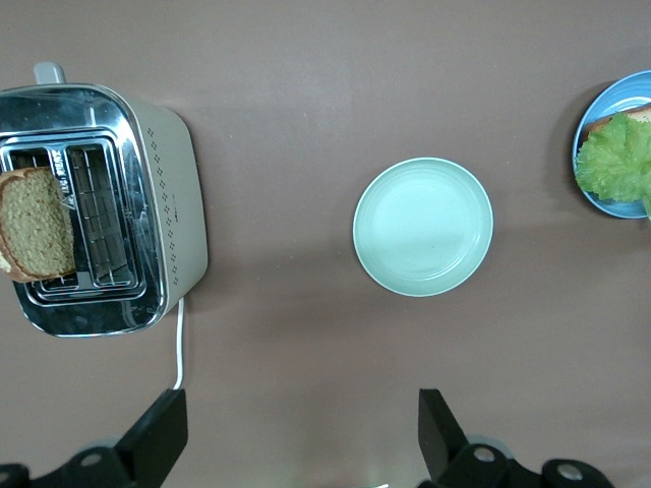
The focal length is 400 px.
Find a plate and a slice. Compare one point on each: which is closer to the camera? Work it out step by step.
Plate: pixel (423, 214), depth ≈ 56.7 cm
Slice: pixel (37, 248), depth ≈ 36.7 cm
Comparison: 36.7 < 56.7
Closer: slice
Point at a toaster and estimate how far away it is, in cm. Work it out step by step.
Position in the image: (118, 155)
Edge pixels: (89, 85), (119, 332)
Span in the image = √((119 − 89)² + (332 − 85)²) = 249 px
Physical span ≈ 24.2 cm
Depth = focal length × physical span / span in the image = 400 × 24.2 / 249 = 38.9 cm
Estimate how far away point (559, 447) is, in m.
0.662
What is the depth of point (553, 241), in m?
0.587
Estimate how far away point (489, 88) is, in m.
0.540
